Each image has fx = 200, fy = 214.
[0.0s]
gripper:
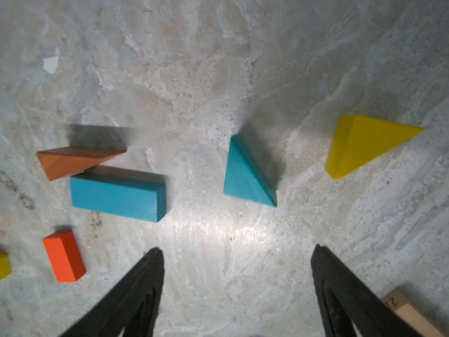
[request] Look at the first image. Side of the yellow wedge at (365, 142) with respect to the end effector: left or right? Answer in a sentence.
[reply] Relative to the end effector, the yellow wedge at (365, 142) falls on the right.
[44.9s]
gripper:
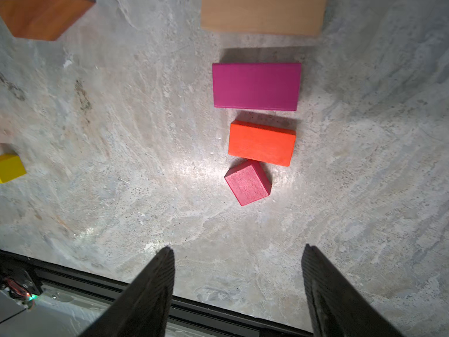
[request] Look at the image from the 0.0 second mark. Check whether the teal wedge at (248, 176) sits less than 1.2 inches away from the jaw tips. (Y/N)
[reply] N.
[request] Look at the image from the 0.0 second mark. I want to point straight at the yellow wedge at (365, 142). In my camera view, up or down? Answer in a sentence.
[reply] Per the wrist feed, pointing the jaws at the yellow wedge at (365, 142) needs a move up.
